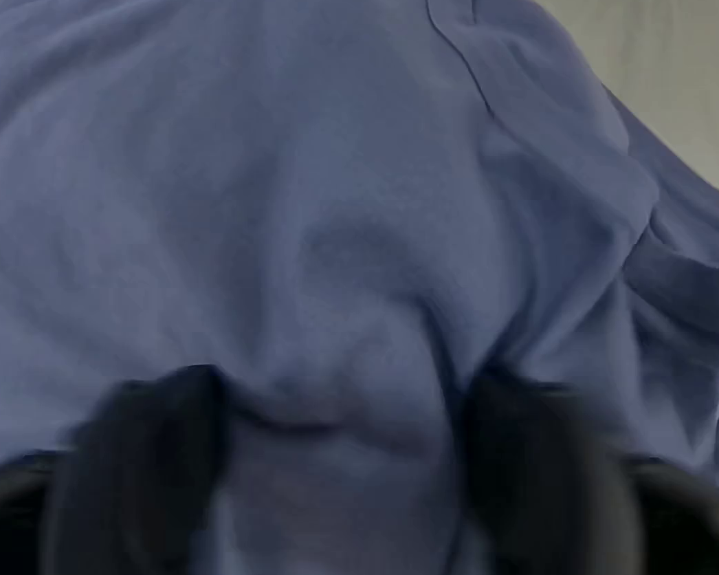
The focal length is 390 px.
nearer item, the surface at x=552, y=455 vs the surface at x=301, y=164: the surface at x=552, y=455
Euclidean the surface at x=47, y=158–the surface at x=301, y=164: 12 cm
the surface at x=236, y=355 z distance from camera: 13 cm
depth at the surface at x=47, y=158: 13 cm
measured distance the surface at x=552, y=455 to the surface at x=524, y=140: 12 cm
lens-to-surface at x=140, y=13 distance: 14 cm
